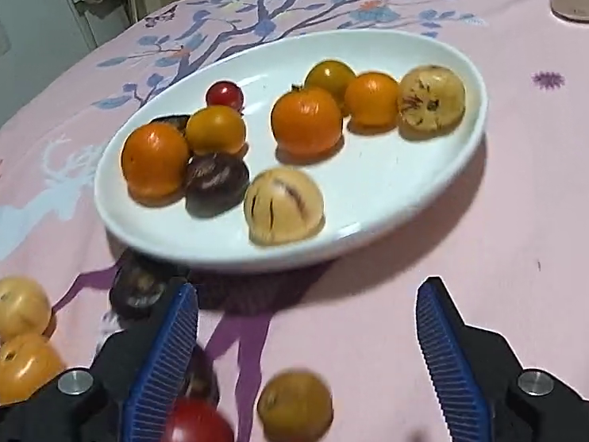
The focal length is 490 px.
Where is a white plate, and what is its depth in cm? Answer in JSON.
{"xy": [378, 180], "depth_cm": 27.5}
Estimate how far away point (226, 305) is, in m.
0.233
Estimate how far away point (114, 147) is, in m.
0.332
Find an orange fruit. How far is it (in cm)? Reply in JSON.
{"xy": [153, 155], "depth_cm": 28.7}
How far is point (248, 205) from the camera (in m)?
0.243
